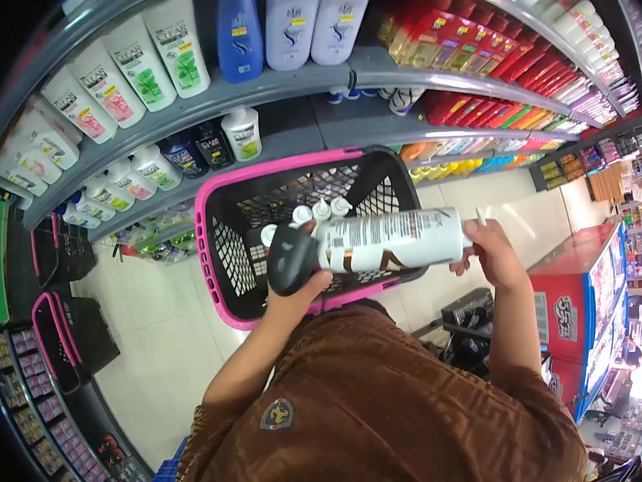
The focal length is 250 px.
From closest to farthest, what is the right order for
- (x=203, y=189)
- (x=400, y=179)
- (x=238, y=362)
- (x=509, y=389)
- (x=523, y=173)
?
1. (x=509, y=389)
2. (x=238, y=362)
3. (x=203, y=189)
4. (x=400, y=179)
5. (x=523, y=173)

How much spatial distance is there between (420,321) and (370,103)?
1.39 meters

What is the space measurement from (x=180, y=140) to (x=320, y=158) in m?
0.35

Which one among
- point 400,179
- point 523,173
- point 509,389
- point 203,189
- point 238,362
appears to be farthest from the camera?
point 523,173

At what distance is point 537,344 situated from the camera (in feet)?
0.84

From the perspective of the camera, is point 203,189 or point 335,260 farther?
point 203,189

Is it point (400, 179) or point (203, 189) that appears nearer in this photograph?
point (203, 189)

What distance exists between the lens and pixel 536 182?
5.848ft

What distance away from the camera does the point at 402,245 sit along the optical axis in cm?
28.7

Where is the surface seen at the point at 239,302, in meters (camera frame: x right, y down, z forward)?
(-0.231, 0.170, 0.654)

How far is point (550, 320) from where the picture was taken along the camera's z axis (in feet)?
4.11

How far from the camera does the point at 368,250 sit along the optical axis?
30.1 cm

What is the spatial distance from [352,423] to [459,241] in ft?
0.78

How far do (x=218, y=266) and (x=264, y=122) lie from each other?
44.5cm

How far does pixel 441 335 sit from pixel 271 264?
1.44 m

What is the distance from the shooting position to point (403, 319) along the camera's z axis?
59.24 inches

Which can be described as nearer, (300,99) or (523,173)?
(300,99)

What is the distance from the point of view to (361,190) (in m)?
0.85

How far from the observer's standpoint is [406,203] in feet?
2.18

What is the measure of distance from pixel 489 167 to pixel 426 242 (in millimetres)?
1741

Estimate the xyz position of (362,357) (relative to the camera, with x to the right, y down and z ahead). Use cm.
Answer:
(5.3, 15.6, 30.2)

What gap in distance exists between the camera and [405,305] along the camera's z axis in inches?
59.89

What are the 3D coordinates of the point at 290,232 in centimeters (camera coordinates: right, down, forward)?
(-3.8, -1.0, 30.8)
